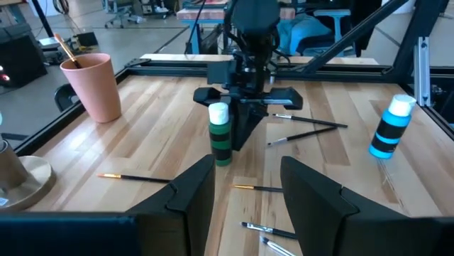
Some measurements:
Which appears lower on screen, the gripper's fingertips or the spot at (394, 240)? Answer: In the 2D image, the spot at (394, 240) appears lower than the gripper's fingertips.
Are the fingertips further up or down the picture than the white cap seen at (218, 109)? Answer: The fingertips are further down in the picture.
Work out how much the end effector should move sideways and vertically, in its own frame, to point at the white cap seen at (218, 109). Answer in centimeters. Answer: To center the white cap seen at (218, 109) on the tool axis, the gripper moves 2.5 cm to the left and 2.5 cm down.
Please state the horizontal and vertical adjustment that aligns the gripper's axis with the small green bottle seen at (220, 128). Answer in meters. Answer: It's 0.022 m to the left and 0.053 m down in the gripper's frame.
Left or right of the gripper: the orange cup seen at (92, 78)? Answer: Left, as far as I can tell.
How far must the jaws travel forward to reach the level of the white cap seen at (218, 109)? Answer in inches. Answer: Approximately 8.1 in.
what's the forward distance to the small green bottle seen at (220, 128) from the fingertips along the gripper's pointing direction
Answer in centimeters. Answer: 20.6 cm from the fingertips.
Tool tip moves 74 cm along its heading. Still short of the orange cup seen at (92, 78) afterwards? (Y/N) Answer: N
